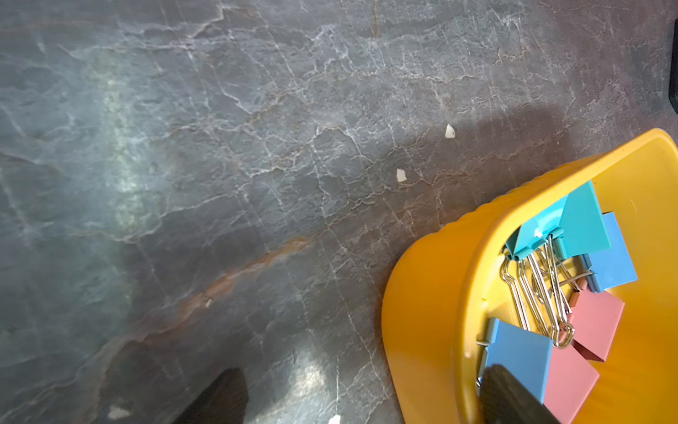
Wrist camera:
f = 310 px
the point at x=63, y=76 camera depth = 107mm
sensor-to-point at x=180, y=323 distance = 116mm
closer: the point at x=143, y=294 or the point at x=336, y=269 = the point at x=143, y=294
